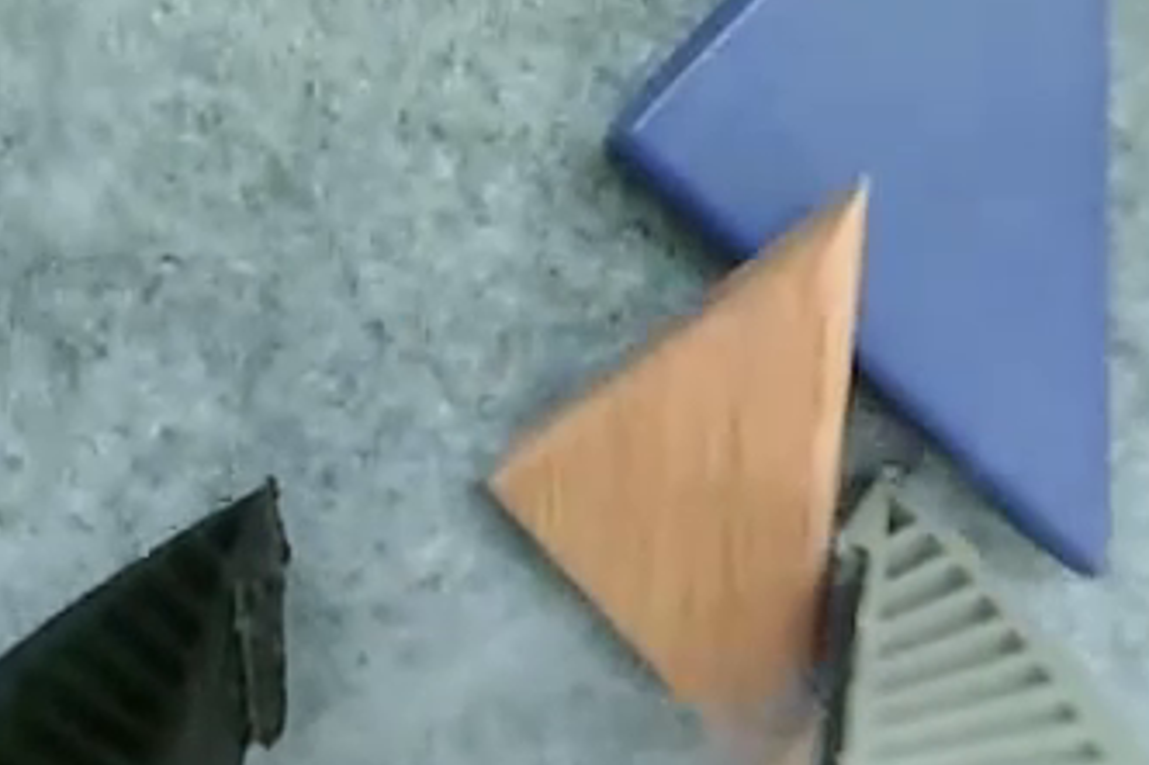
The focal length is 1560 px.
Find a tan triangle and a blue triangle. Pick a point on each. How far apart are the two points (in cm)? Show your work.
Tan triangle: at (673, 489), depth ~ 11.2 cm
Blue triangle: at (911, 46), depth ~ 11.2 cm
Offset across the image ~ 3.6 cm
Depth offset = 11.2 - 11.2 = 0.0 cm
Total distance = sqrt(offset across the image**2 + depth offset**2) = sqrt(3.6**2 + 0.0**2) = 3.6 cm
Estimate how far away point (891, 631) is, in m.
0.10
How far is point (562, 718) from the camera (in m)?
0.12
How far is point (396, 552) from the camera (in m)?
0.12
